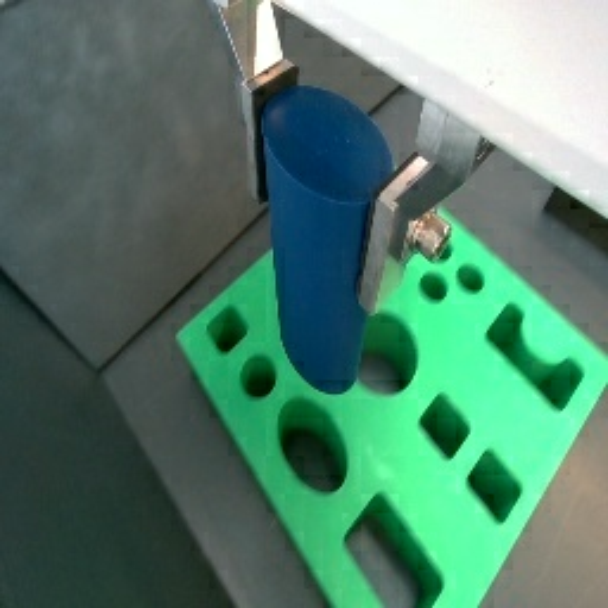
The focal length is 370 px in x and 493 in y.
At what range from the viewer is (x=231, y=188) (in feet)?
1.232

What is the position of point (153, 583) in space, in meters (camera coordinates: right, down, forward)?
(-0.079, 0.115, 0.204)

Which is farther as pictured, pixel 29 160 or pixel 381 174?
pixel 29 160

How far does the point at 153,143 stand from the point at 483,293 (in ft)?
0.981

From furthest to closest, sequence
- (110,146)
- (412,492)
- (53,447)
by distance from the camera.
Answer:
1. (110,146)
2. (412,492)
3. (53,447)

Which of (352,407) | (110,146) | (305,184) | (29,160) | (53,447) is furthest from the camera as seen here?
(110,146)

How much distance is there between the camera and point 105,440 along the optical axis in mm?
262

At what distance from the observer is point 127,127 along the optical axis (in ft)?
1.060

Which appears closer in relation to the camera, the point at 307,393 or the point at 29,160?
the point at 307,393

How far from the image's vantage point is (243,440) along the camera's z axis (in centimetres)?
25.0

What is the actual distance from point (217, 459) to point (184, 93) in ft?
0.817

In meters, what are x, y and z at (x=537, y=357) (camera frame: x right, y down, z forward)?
(0.176, 0.028, 0.269)

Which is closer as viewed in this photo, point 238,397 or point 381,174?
point 381,174

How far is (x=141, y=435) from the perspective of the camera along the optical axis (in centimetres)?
30.3

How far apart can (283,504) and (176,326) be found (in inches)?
6.80

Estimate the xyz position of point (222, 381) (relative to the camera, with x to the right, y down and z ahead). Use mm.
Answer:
(-54, 40, 269)

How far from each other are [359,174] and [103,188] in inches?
10.73

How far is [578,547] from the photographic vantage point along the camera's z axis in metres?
0.262

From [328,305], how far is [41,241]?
267 mm

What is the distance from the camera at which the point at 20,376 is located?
0.226 m

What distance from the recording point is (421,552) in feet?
0.737

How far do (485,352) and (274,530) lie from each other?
0.601 ft

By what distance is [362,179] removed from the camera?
12.4cm
